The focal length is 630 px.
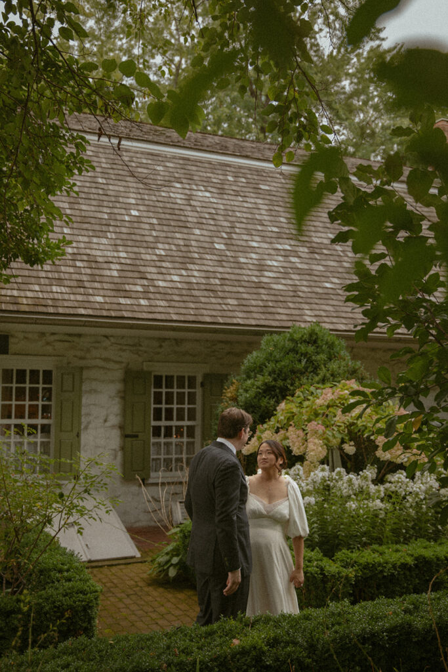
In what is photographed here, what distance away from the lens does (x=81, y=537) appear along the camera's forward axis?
8234 millimetres

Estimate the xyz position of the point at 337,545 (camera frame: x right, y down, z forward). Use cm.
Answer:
(110, 203, 611)

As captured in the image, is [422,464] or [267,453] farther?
[267,453]

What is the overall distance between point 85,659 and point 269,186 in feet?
39.7

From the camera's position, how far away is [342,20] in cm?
81

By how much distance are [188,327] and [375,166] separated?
7178mm

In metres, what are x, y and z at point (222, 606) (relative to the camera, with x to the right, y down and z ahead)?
(-0.01, 1.81, 4.21)

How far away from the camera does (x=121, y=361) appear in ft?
34.0

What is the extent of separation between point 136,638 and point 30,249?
3410 millimetres

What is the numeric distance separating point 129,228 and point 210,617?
8.39 meters

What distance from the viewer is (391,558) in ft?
18.1

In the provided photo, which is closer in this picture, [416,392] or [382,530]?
[416,392]

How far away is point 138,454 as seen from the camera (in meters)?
10.2

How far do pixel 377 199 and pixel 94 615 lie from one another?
4.32m

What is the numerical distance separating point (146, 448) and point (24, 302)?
306 cm

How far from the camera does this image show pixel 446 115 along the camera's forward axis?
776mm

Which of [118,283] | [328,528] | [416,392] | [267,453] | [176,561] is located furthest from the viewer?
[118,283]

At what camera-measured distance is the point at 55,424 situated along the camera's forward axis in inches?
389

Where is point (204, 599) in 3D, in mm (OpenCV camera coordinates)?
(-132, 1831, 4375)

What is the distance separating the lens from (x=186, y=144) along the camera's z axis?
14.3 metres

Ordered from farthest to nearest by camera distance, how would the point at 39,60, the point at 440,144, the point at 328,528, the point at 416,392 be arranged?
1. the point at 328,528
2. the point at 39,60
3. the point at 416,392
4. the point at 440,144

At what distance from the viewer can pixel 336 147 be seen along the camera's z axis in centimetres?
75
